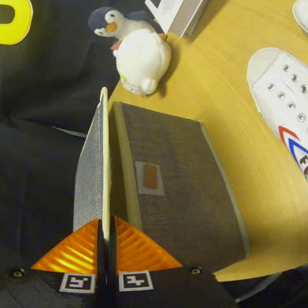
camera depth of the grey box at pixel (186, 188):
22.5 centimeters
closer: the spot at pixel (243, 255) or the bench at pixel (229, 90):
the spot at pixel (243, 255)
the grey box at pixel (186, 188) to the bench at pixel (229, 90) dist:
20.4 centimeters
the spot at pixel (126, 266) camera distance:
8.9 centimeters
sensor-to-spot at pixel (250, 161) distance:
26.7 centimeters
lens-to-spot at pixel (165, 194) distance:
20.2 centimeters
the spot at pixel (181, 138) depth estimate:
27.9 centimeters
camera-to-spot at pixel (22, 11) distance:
43.8 centimeters
